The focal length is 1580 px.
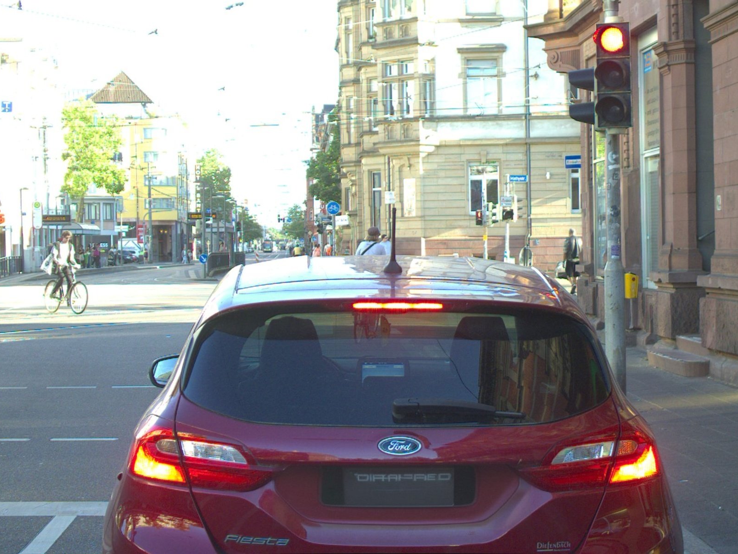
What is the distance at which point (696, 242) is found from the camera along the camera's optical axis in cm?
1730

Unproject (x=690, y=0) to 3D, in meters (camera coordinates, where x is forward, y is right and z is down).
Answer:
(17.20, 3.51, -3.00)

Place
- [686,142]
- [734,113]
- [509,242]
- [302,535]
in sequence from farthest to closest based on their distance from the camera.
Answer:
[509,242] > [686,142] > [734,113] > [302,535]

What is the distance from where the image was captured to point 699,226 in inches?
680

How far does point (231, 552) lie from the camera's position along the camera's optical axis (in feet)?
13.8

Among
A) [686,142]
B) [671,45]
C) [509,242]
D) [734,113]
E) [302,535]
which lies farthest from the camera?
[509,242]

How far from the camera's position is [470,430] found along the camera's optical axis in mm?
4198

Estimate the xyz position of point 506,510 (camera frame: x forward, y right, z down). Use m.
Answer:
(4.14, 0.36, 0.61)

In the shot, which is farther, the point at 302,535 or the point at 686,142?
the point at 686,142

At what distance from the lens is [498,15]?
62.4 metres

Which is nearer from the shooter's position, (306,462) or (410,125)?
(306,462)

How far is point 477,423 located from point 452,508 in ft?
0.75

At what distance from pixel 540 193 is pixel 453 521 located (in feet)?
193

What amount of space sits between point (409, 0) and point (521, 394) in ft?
195

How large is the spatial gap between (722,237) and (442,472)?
13673mm

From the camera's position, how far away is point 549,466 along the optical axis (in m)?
4.20

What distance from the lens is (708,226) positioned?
1720 cm

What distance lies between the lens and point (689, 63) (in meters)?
17.3

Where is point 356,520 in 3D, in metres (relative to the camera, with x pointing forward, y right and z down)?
(4.14, -0.03, 0.63)

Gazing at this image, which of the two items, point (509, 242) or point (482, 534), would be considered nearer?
point (482, 534)

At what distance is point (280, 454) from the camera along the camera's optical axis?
13.8ft

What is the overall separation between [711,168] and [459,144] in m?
45.6

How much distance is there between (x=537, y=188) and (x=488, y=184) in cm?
617
